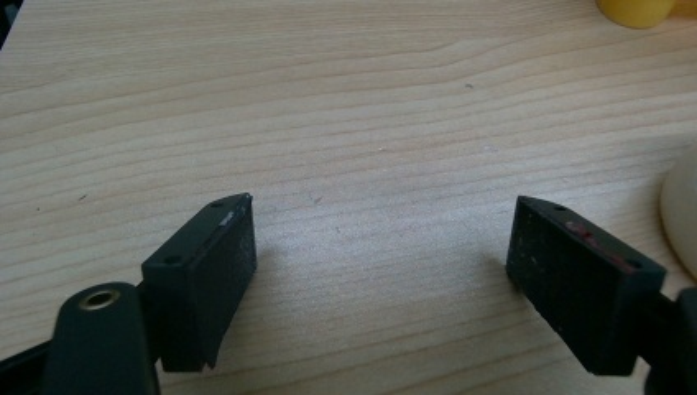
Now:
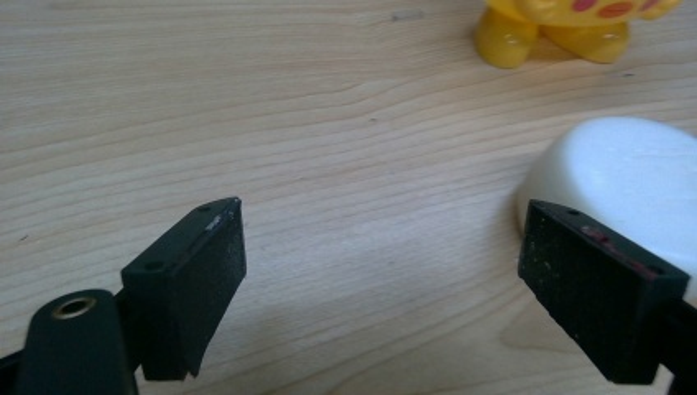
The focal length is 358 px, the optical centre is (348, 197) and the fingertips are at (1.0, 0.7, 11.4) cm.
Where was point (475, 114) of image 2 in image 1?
[598, 83]
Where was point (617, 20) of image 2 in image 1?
out of view
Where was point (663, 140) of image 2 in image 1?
out of view
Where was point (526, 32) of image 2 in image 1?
out of view
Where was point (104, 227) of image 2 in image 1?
[163, 192]
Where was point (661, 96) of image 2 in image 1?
out of view
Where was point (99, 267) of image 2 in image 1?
[156, 236]
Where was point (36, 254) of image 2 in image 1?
[94, 216]
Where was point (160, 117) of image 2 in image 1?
[226, 73]
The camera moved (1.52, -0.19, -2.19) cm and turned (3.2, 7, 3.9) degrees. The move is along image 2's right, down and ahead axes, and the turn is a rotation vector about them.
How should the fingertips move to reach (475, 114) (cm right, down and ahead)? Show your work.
Same point in image 1: (598, 83)
Lens distortion: small
Corrected for the turn = (598, 83) rotated by (-3.2, -7, -3.9) degrees = (528, 98)
Parallax in x = 528 - 475 = 53 px
Pixels from centre = 528 - 348 = 180 px
Depth = (focal length * move right - pixels from centre * move ahead) / parallax = (358 * 1.52 - 180 * (-2.19)) / 53 = (544.16 - (-394.2)) / 53 = 938.36 / 53 = 17.7 cm
Right of the camera = (x - centre x) * depth / focal length = (475 - 348) * 17.7 / 358 = 6.3 cm
Down from the camera = (y - centre y) * depth / focal length = (114 - 197) * 17.7 / 358 = -4.1 cm
Offset = (right, down, depth) - fingertips = (6.3, -4.1, 17.7) - (1.0, 0.7, 11.4) = (5.3, -4.8, 6.3) cm
Between the fingers? no
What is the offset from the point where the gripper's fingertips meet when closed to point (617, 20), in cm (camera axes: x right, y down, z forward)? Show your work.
Same point in image 1: out of view, so can't triangulate
Depth by eye ≈ 17.1 cm
Right of the camera ≈ 13.0 cm
Down from the camera ≈ -8.6 cm
Offset = (right, down, depth) - fingertips = (13.0, -8.6, 17.1) - (1.0, 0.7, 11.4) = (12.0, -9.3, 5.7) cm
Between the fingers? no
